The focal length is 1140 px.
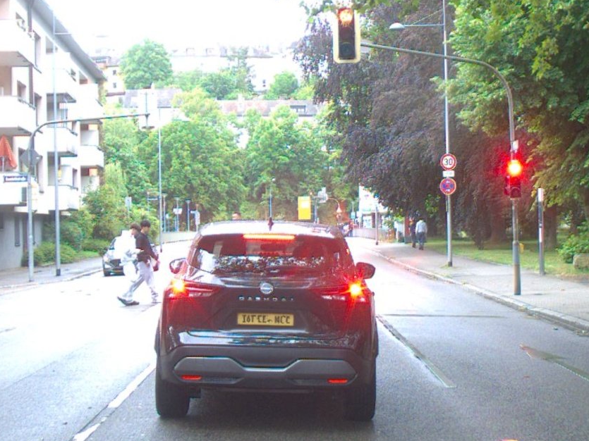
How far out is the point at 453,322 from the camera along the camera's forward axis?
20081 mm

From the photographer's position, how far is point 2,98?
1708 inches

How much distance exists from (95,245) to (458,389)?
57570 millimetres

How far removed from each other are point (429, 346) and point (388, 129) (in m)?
48.1

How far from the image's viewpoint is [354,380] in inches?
348

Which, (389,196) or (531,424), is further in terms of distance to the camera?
(389,196)

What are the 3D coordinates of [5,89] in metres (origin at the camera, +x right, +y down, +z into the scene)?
(-11.99, -5.20, 47.53)

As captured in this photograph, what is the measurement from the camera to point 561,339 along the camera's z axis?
17219 mm

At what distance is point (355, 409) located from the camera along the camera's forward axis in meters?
8.85

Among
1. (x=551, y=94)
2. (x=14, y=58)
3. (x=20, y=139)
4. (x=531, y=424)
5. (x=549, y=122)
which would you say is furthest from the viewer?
(x=20, y=139)

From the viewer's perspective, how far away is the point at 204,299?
29.6 ft

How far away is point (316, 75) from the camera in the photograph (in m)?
68.0

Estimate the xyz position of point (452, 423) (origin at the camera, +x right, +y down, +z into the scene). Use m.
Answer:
(1.30, 1.59, 9.34)

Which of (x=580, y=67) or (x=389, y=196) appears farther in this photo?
(x=389, y=196)

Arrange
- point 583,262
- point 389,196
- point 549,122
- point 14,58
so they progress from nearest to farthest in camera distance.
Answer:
1. point 583,262
2. point 549,122
3. point 14,58
4. point 389,196

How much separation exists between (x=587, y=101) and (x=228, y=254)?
30201 millimetres

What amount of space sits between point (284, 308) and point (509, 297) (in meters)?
18.1

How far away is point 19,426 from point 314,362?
2459mm

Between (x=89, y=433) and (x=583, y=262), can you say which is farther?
(x=583, y=262)

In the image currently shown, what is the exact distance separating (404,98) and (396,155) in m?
5.14

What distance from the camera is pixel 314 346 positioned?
8718 mm

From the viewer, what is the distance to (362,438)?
8.59 m

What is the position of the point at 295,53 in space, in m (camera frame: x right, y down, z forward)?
(0.09, -9.57, 68.28)
